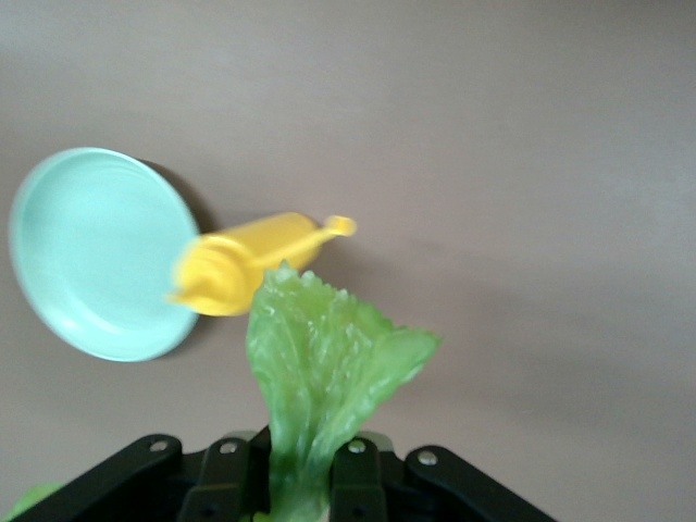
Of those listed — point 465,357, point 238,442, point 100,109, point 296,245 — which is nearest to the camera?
point 238,442

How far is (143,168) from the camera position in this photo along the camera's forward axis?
1.165 ft

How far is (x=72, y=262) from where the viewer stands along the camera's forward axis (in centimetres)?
40.9

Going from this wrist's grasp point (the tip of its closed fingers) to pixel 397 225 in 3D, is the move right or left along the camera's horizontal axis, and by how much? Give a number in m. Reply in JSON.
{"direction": "right", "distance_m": 0.049}

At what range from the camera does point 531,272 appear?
0.330m

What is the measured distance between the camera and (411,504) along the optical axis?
0.105 m

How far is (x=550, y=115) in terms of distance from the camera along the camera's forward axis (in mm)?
306

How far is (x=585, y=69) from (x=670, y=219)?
0.125 m

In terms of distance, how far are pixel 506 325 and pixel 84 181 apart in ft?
1.299

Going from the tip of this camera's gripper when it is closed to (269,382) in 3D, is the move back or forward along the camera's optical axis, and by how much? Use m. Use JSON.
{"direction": "back", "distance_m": 0.042}

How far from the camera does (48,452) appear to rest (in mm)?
480

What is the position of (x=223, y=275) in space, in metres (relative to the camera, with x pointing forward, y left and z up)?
(0.220, 0.066, -0.007)

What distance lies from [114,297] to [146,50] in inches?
9.00

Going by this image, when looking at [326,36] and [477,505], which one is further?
[326,36]

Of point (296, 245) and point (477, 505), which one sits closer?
point (477, 505)

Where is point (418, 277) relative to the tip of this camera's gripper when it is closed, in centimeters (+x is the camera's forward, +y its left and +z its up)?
(18.5, -6.6, 4.7)

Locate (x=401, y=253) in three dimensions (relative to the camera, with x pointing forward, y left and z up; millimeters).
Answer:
(348, -42, 7)

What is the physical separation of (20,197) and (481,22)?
1.491 feet

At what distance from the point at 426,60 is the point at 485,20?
4.9 centimetres

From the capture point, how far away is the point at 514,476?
36.8cm

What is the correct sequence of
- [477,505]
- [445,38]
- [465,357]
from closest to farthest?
1. [477,505]
2. [445,38]
3. [465,357]

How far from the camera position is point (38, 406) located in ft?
1.538

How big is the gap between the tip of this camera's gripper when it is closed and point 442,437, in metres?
0.249

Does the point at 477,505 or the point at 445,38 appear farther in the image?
the point at 445,38

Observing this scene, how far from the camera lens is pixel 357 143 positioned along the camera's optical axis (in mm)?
338

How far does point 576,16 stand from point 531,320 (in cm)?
22.3

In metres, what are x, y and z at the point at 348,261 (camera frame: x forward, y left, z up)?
(0.359, 0.002, 0.001)
